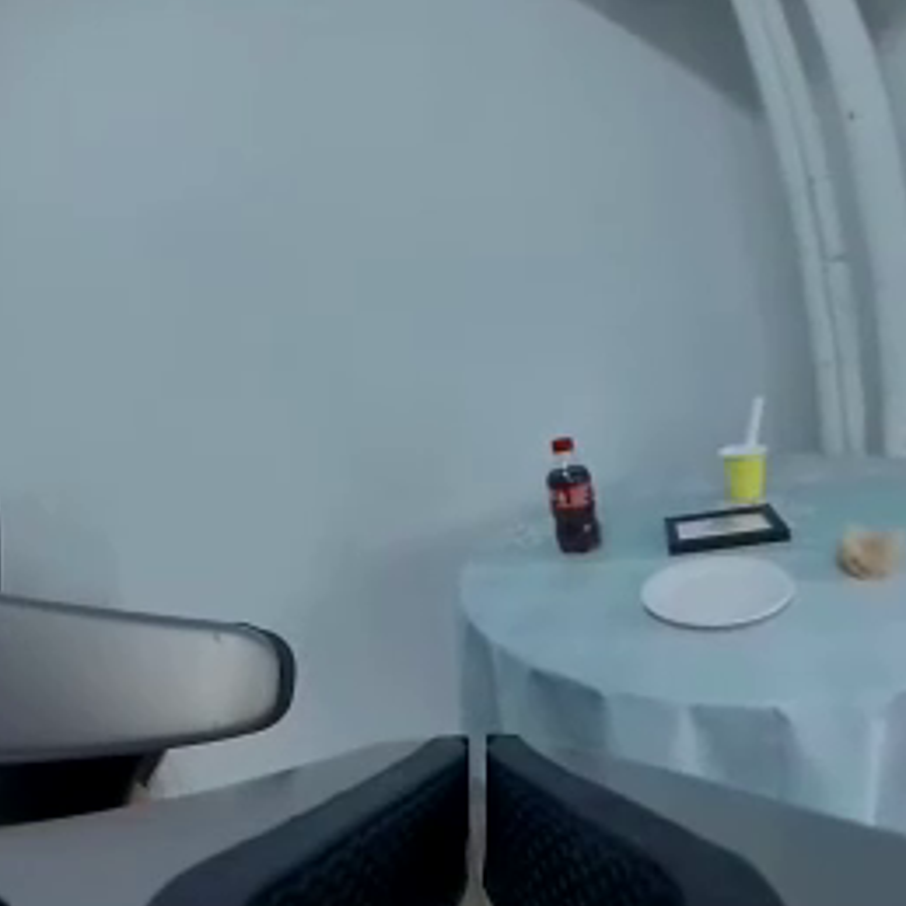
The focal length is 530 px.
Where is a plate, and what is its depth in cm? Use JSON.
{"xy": [701, 592], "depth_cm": 52.7}
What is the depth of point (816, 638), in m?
0.401
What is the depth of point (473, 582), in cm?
71.0
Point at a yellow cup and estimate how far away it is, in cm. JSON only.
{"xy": [739, 459], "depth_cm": 76.4}
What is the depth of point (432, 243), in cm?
109.7
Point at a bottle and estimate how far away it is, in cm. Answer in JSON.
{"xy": [568, 480], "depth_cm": 70.8}
